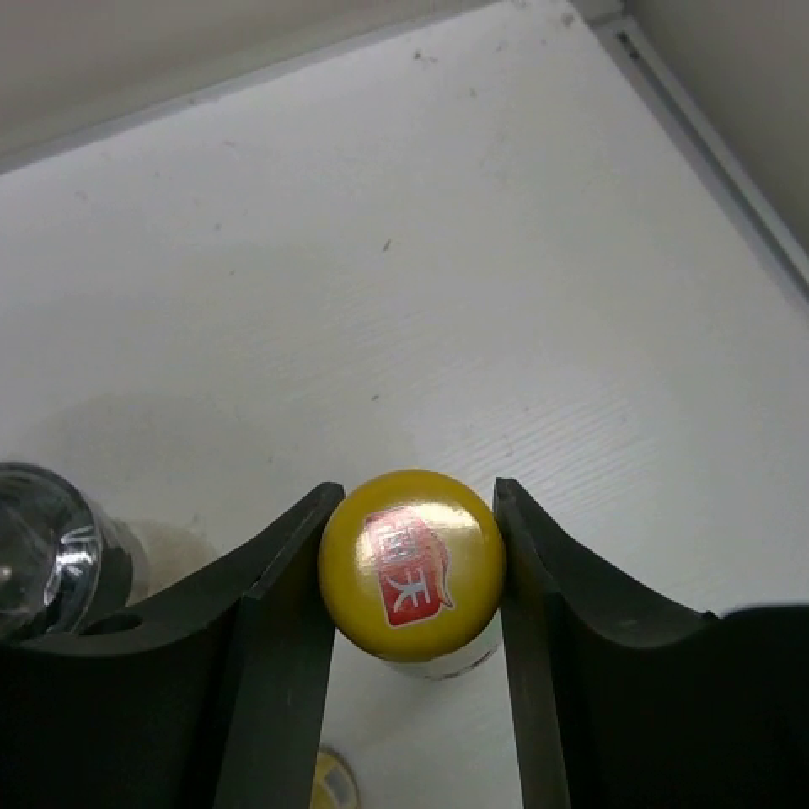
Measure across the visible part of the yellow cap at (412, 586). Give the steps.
True size ≈ 3.3 cm
Opposite edges: (412, 471), (412, 661)
Size in pixels = 661 - 471 = 190 px
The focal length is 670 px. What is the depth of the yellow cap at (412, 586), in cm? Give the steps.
Depth = focal length · true size / size in pixels = 670 · 3.3 / 190 = 11.6 cm
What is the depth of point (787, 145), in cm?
39.8
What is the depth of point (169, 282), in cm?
36.0
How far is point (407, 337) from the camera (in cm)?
35.2
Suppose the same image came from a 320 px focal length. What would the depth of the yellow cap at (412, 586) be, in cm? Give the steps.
Depth = focal length · true size / size in pixels = 320 · 3.3 / 190 = 5.6 cm
